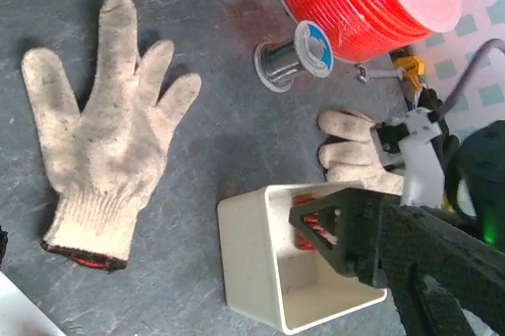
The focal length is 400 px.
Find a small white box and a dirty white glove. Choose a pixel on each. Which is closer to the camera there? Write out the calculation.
Small white box: at (303, 303), depth: about 36.8 cm
Dirty white glove: at (104, 153), depth: about 29.3 cm
Compare the depths: 29.3 < 36.8
Closer: dirty white glove
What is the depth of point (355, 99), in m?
0.584
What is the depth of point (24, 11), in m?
0.315
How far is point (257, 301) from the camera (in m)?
0.326
